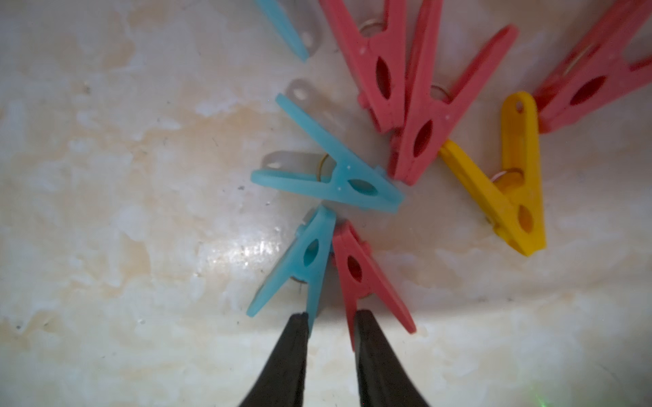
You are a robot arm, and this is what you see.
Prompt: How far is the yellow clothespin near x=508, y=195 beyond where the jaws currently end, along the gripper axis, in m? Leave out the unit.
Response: 0.013

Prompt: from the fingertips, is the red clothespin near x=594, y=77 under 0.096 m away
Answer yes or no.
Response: no

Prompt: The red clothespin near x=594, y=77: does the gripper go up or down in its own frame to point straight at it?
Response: up

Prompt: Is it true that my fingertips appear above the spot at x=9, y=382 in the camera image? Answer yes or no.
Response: yes

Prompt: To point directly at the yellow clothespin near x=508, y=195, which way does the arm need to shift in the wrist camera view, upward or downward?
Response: up

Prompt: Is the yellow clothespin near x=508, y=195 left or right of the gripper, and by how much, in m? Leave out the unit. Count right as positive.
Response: +0.060

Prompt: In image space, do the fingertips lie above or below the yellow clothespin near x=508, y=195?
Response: below

